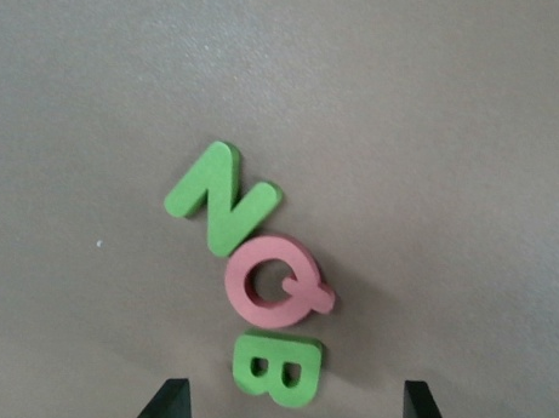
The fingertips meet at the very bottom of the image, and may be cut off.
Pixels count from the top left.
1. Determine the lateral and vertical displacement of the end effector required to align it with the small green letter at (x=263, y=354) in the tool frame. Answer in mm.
left: 12 mm / up: 20 mm
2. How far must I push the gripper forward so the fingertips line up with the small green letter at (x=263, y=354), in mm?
6 mm
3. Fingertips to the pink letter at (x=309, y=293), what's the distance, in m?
0.043 m
